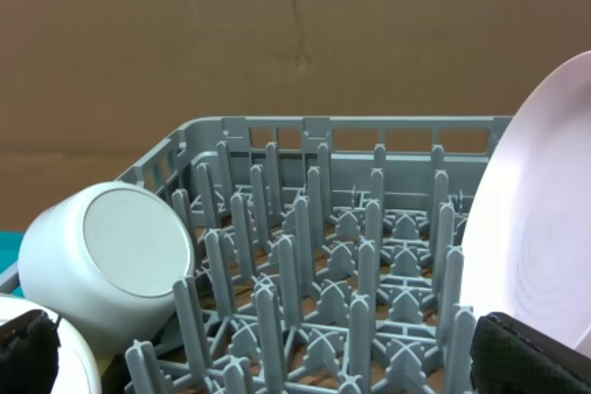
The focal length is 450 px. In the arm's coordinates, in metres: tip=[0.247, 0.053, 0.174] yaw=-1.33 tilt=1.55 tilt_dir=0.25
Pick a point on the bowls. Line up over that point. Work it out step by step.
Bowls: at (111, 256)
Spot straight below the gripper: below the picture
Error right in the picture ≈ -0.102 m
Error up in the picture ≈ 0.151 m
Picture right, in the arm's axes = (cos(yaw), sin(yaw)) = (cos(-1.33), sin(-1.33)) = (0.238, -0.971)
Picture up, in the arm's axes = (-sin(yaw), cos(yaw)) = (0.971, 0.238)
Move = error right × picture right + error up × picture up = -0.102 × (0.238, -0.971) + 0.151 × (0.971, 0.238) = (0.122, 0.135) m
Goal = tip + move = (0.247, 0.053) + (0.122, 0.135) = (0.369, 0.188) m
Length of the move = √(0.122² + 0.135²) = 0.182 m
Lined up before the move (within 0.02 m)? 0.182 ≥ 0.02, so no
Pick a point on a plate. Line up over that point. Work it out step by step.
Plate: at (576, 201)
Spot straight below the gripper: below the picture
Error right in the picture ≈ 0.167 m
Error up in the picture ≈ 0.144 m
Picture right, in the arm's axes = (cos(yaw), sin(yaw)) = (cos(-1.33), sin(-1.33)) = (0.238, -0.971)
Picture up, in the arm's axes = (-sin(yaw), cos(yaw)) = (0.971, 0.238)
Move = error right × picture right + error up × picture up = 0.167 × (0.238, -0.971) + 0.144 × (0.971, 0.238) = (0.180, -0.128) m
Goal = tip + move = (0.247, 0.053) + (0.180, -0.128) = (0.427, -0.075) m
Length of the move = √(0.180² + (-0.128)²) = 0.221 m
Lined up before the move (within 0.02 m)? 0.221 ≥ 0.02, so no
